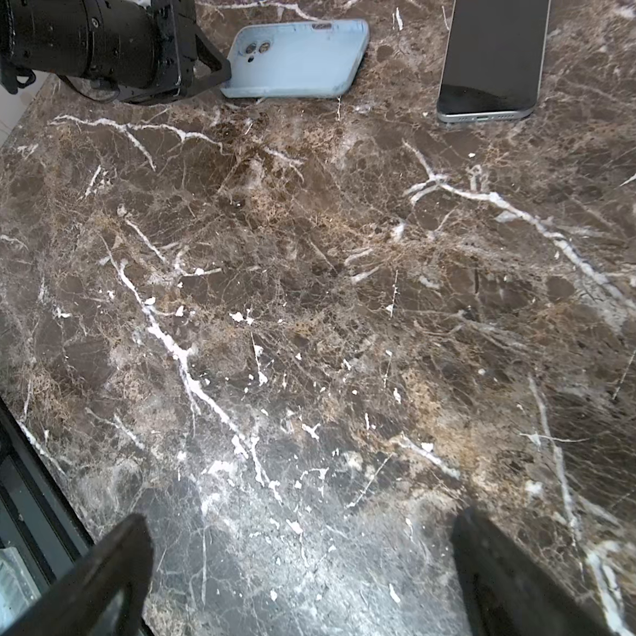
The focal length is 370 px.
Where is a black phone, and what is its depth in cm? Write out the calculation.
Pixel: (492, 55)
Edges: (446, 53), (542, 66)
Apparent span = √((542 − 446)² + (66 − 53)²) = 97 px
True span ≈ 7.2 cm
Distance = focal length × true span ÷ apparent span = 370 × 7.2 ÷ 97 = 27.5 cm
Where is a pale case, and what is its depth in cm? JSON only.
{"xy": [295, 60], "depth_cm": 36.3}
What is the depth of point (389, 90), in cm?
31.9
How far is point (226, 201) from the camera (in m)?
0.35
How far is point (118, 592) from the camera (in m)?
0.08
